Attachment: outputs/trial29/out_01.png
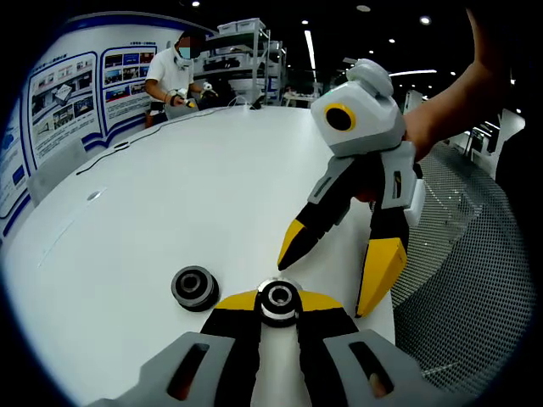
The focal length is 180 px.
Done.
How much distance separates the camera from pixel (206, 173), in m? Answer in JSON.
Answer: {"answer_m": 0.342}
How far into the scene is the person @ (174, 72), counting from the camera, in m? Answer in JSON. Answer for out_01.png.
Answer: {"answer_m": 0.978}
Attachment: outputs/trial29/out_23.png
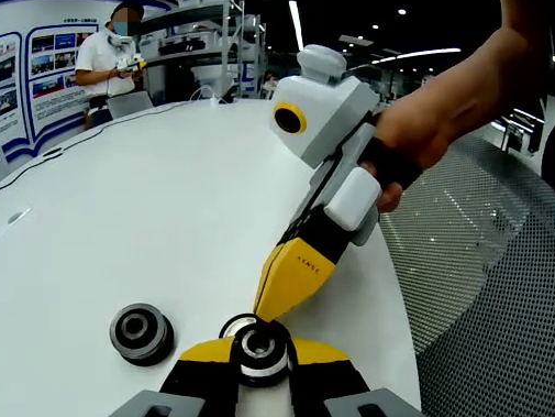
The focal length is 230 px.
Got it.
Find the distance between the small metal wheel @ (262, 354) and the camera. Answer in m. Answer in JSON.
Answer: {"answer_m": 0.111}
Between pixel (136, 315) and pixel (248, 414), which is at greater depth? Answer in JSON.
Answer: {"answer": "pixel (136, 315)"}
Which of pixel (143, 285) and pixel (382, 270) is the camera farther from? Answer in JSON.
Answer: {"answer": "pixel (382, 270)"}
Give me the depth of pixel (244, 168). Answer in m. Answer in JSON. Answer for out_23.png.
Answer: {"answer_m": 0.382}
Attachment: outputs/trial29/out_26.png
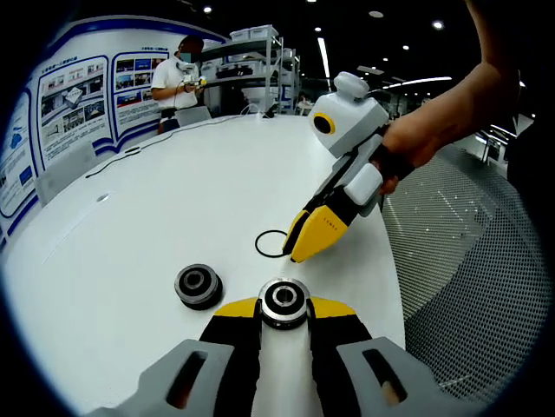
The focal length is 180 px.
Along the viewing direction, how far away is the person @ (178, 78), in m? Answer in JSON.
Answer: {"answer_m": 1.054}
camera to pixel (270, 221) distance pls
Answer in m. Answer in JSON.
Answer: {"answer_m": 0.244}
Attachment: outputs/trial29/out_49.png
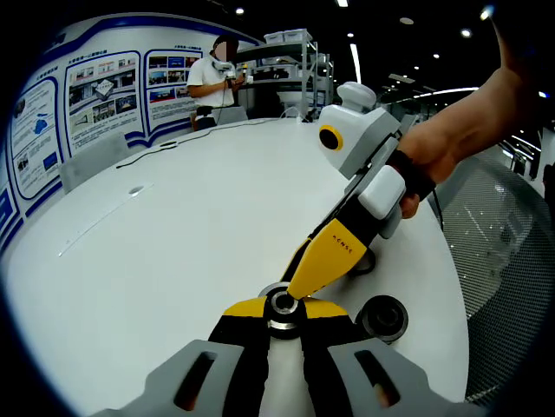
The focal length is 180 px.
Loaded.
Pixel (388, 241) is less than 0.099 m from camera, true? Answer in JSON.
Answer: {"answer": false}
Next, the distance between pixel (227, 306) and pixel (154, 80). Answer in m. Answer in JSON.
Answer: {"answer_m": 2.450}
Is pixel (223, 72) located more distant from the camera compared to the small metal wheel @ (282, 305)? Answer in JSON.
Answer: {"answer": true}
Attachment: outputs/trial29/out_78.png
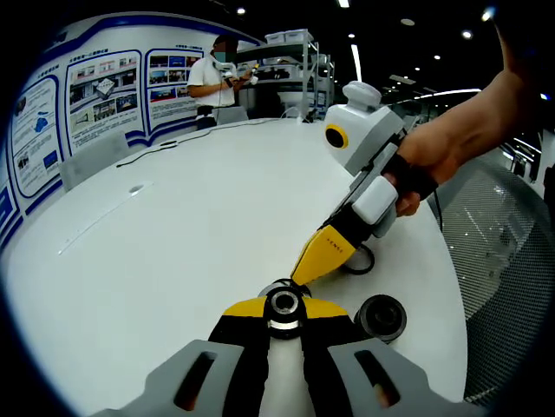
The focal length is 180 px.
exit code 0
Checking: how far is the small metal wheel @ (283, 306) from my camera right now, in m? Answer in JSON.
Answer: {"answer_m": 0.114}
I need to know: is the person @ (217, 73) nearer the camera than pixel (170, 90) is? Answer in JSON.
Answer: {"answer": true}
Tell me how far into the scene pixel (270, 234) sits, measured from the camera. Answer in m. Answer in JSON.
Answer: {"answer_m": 0.215}
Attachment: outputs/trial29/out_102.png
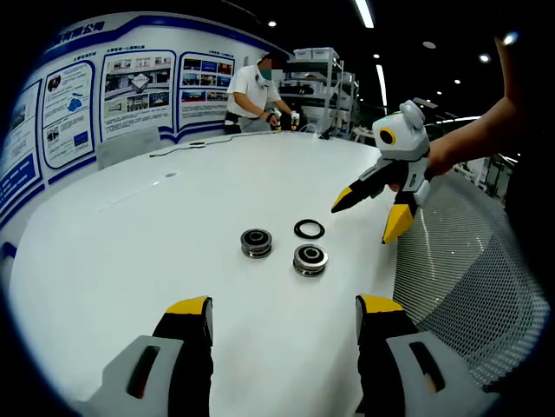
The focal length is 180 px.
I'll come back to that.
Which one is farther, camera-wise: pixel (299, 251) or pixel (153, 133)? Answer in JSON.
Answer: {"answer": "pixel (153, 133)"}
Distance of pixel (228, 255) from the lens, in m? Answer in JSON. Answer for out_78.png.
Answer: {"answer_m": 0.185}
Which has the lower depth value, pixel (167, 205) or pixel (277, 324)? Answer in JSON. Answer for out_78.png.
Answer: {"answer": "pixel (277, 324)"}
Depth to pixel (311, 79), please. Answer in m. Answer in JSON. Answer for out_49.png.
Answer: {"answer_m": 2.431}
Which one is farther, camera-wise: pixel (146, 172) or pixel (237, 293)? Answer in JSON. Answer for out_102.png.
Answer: {"answer": "pixel (146, 172)"}
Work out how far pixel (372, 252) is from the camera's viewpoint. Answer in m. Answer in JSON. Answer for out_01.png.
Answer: {"answer_m": 0.097}
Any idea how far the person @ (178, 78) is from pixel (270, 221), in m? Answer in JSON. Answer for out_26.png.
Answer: {"answer_m": 1.638}
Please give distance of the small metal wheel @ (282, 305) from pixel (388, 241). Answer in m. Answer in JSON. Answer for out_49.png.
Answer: {"answer_m": 0.159}
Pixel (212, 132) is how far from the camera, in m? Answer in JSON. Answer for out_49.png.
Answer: {"answer_m": 0.910}
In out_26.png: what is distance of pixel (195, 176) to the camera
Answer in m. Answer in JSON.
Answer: {"answer_m": 0.366}
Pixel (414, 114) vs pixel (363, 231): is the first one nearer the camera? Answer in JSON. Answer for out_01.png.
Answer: {"answer": true}
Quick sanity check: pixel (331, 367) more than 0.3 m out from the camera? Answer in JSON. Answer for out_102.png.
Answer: {"answer": false}
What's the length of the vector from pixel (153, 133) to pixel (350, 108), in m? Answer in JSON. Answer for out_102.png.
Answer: {"answer_m": 3.339}
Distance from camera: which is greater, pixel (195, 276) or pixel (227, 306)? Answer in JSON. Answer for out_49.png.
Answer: {"answer": "pixel (195, 276)"}
